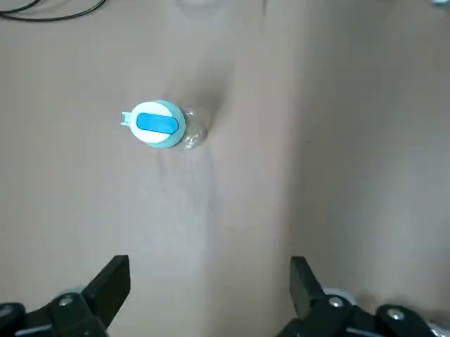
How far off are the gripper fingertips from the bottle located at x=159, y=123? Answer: About 23.3 cm
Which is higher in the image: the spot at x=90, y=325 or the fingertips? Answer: The fingertips
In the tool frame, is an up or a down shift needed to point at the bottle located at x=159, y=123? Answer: Up
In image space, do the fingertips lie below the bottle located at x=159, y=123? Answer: Yes
